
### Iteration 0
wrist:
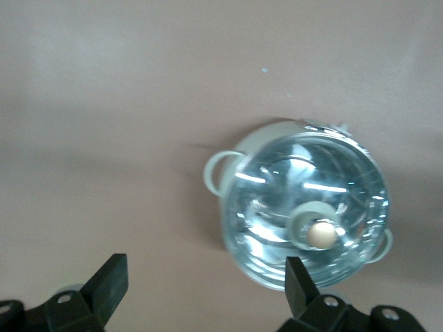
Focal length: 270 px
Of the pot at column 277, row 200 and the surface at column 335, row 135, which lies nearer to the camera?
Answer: The closer one is the surface at column 335, row 135.
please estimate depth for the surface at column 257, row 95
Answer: The camera is 18.5 in from the surface at column 257, row 95.

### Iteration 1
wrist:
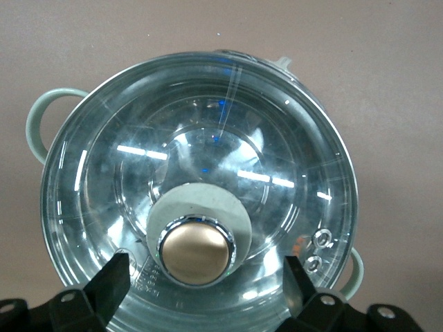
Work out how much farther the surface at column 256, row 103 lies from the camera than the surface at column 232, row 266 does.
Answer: Just about 1.9 in.

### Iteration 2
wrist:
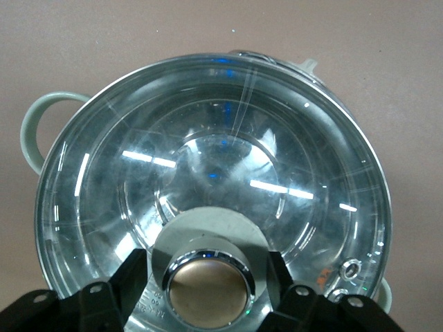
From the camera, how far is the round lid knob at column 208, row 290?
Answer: The depth is 5.0 in.
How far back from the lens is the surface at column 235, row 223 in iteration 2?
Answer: It's roughly 5.7 in from the lens.
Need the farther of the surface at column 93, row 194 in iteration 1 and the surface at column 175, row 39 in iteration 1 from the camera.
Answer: I'd go with the surface at column 175, row 39 in iteration 1.
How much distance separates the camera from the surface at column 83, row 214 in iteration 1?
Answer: 8.7 in or so.
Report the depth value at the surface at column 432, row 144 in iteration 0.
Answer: Estimated at 19.5 in.
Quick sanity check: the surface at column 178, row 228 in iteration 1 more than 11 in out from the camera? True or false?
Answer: False
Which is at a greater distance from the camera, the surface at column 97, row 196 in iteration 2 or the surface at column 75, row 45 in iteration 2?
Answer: The surface at column 75, row 45 in iteration 2 is the farther one.
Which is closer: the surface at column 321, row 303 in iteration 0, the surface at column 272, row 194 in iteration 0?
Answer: Going with the surface at column 321, row 303 in iteration 0.
